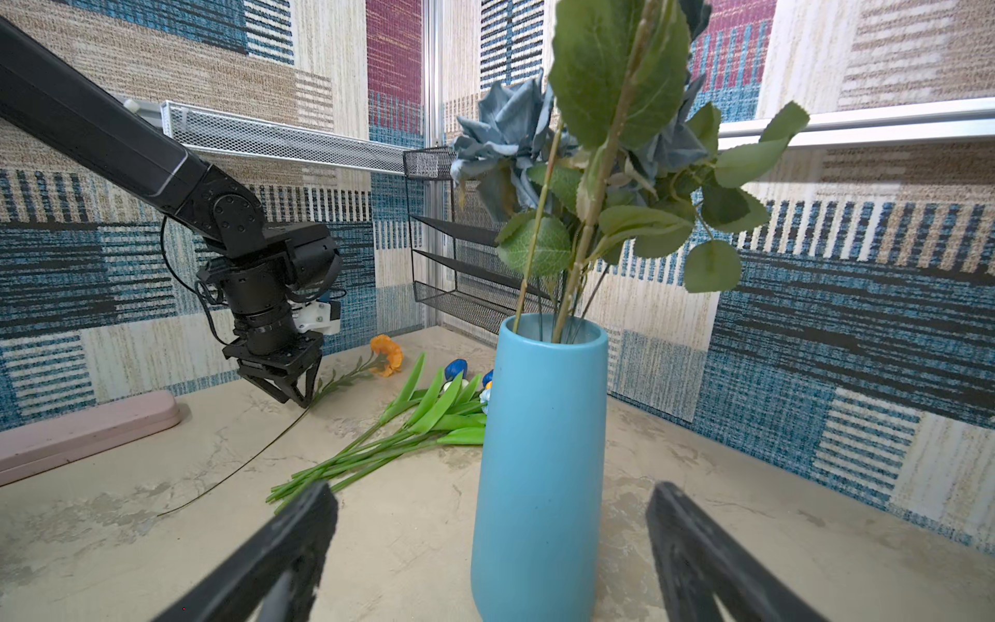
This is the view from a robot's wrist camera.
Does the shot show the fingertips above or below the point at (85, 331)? In the shot, the fingertips are below the point at (85, 331).
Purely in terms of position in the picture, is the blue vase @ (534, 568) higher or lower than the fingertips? The blue vase @ (534, 568) is lower in the picture.
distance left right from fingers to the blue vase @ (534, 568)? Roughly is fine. Compared with the fingertips, the blue vase @ (534, 568) sits off to the side by 0.03 metres right.
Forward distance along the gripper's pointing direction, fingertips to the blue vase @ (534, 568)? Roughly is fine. In the pointing direction, the distance still to close between the jaws and the blue vase @ (534, 568) is 0.07 metres.
